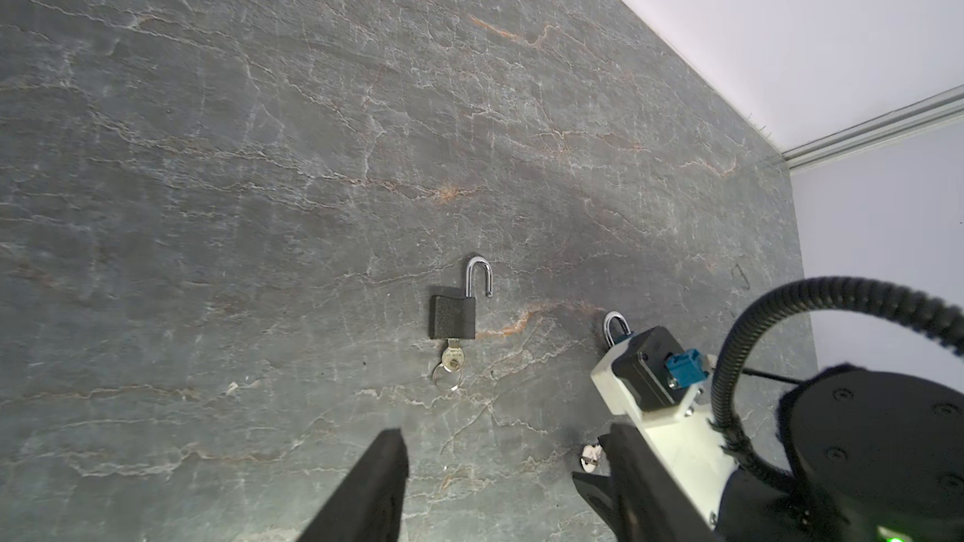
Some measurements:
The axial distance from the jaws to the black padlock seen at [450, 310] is 151 mm.
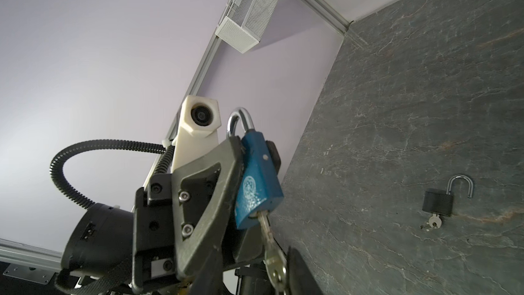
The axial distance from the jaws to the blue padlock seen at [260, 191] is 16 mm.
